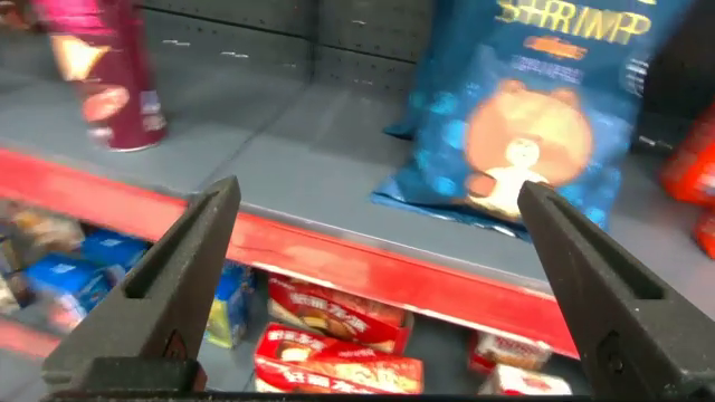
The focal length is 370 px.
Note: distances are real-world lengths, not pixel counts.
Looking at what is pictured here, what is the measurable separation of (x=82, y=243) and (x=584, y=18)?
0.71 meters

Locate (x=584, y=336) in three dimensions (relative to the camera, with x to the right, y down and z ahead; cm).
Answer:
(5.6, 3.3, 8.9)

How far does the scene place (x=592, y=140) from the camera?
0.26 m

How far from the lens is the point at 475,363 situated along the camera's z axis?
2.044 ft

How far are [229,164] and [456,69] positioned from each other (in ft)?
0.71

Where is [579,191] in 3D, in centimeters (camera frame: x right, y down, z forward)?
(16.6, -0.6, 27.1)

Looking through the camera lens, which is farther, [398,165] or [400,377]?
[400,377]

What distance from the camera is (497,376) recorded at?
508 mm

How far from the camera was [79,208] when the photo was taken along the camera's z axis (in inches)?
12.81

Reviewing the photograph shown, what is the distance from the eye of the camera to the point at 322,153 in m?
0.38

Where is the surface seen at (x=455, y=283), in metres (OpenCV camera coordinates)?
(0.076, 0.064, 0.283)

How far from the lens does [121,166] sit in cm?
32.4

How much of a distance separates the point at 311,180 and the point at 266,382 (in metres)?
0.36

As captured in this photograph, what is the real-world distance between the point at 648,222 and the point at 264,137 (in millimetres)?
393

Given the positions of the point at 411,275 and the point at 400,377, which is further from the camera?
the point at 400,377

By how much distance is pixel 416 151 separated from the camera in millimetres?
305

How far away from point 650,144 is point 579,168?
0.939 feet

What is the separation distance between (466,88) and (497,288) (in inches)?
6.02

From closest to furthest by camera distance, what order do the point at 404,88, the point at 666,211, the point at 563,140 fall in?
the point at 563,140
the point at 666,211
the point at 404,88

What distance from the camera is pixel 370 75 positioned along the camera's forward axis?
49.6 centimetres

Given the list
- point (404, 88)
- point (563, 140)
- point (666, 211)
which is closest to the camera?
point (563, 140)

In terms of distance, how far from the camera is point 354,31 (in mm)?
468

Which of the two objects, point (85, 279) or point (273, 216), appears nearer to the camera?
point (273, 216)
